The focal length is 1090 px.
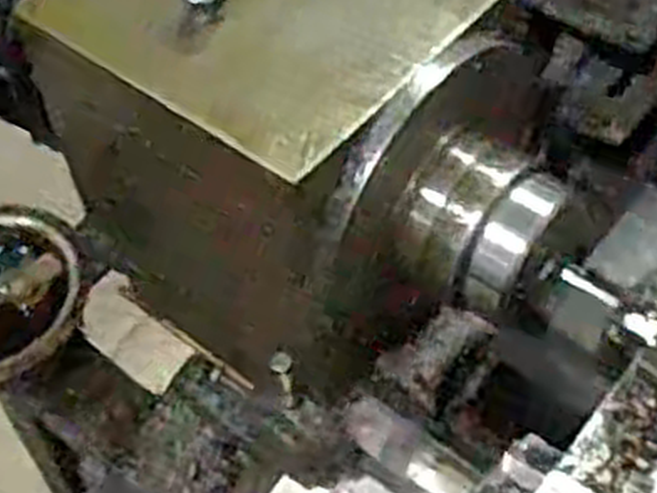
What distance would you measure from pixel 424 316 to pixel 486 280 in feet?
0.452

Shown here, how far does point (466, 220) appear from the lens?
449mm

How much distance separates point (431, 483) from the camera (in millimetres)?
529

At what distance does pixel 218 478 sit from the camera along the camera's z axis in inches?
26.42

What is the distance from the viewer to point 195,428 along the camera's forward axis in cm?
67.7

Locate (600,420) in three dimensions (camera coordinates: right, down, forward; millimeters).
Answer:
(108, 68, 444)

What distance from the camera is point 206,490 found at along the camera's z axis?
67.2 cm

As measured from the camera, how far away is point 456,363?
1.901 ft

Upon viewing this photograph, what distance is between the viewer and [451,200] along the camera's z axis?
0.453 metres

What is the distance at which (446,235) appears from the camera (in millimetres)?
454

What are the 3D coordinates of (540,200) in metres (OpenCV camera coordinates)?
(0.087, -0.019, 0.450)

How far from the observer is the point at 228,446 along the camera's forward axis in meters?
0.671

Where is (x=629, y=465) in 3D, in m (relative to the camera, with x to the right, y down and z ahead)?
(0.116, 0.083, 0.433)
